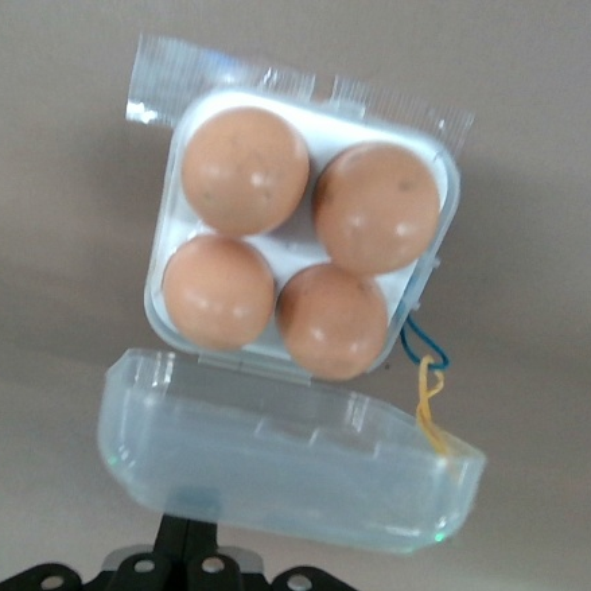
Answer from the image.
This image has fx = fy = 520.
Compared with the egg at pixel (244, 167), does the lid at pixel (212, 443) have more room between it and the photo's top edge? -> Yes
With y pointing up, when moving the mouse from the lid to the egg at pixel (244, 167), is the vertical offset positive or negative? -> Positive
